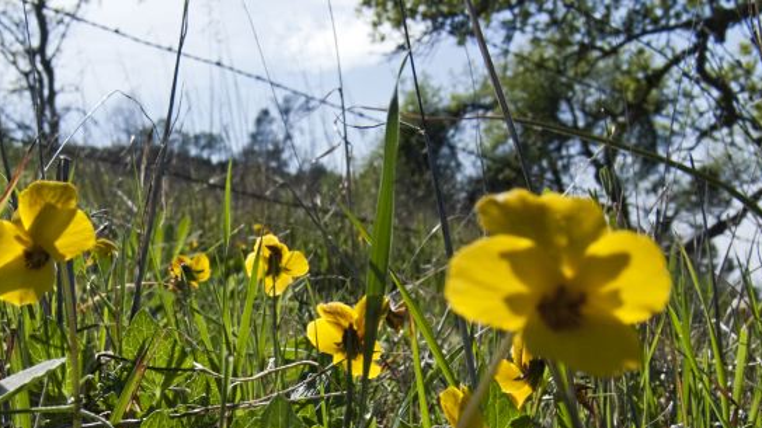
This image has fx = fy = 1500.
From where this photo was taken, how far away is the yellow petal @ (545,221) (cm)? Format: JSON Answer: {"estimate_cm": 22.8}
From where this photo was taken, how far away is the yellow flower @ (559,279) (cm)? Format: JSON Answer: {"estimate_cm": 22.9}
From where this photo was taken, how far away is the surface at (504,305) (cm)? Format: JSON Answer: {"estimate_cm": 22.3}
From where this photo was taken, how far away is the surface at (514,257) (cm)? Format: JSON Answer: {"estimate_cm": 22.3}
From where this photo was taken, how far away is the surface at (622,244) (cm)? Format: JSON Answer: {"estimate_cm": 22.5}
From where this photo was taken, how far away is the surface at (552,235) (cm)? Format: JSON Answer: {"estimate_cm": 22.9}
